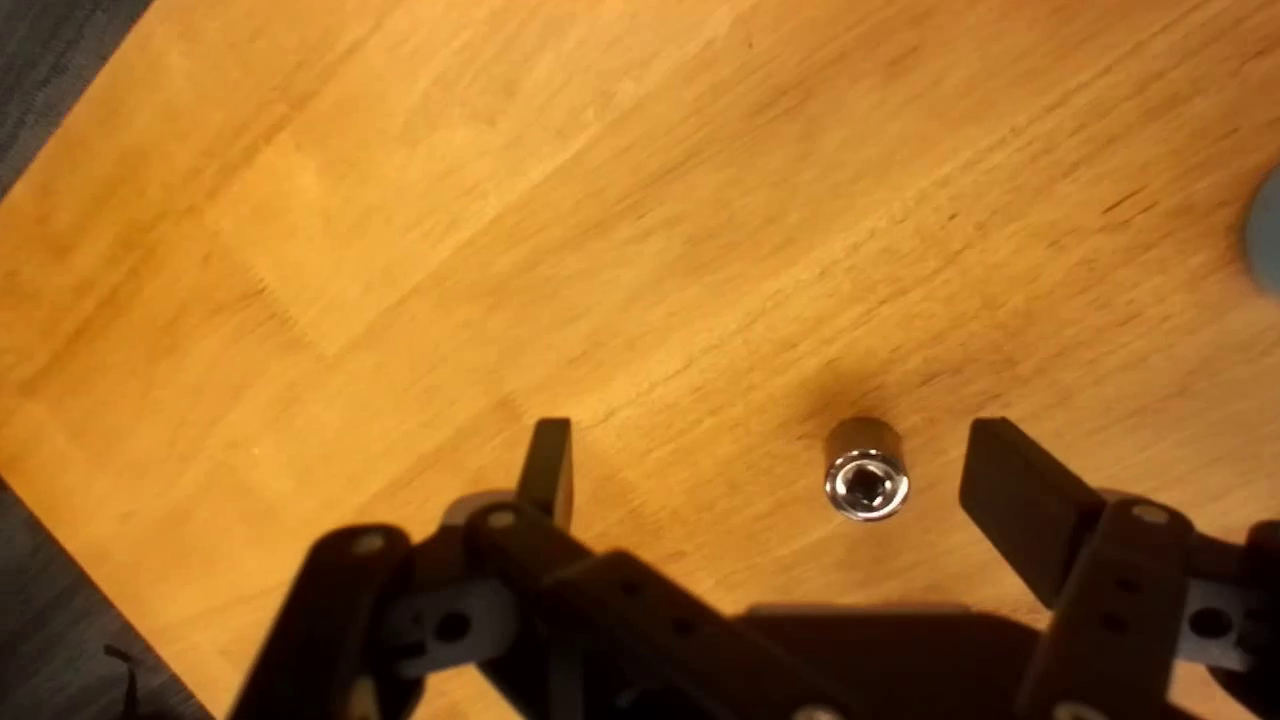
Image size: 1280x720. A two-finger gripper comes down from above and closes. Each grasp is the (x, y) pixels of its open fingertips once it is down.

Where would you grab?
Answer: [[794, 457], [938, 452]]

